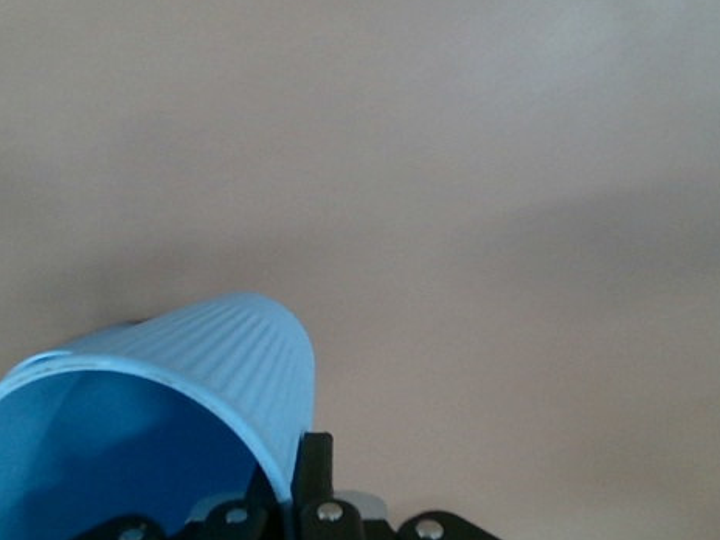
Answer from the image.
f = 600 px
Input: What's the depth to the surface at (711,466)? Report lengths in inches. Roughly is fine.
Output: About 20 in
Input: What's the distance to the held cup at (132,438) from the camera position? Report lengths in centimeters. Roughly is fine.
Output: About 19 cm
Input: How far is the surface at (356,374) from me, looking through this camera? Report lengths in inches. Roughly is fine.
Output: About 19 in
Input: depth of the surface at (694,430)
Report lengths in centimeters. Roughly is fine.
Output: About 50 cm
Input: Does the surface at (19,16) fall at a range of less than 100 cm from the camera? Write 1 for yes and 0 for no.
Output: 1
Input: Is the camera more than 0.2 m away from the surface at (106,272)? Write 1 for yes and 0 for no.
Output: 1
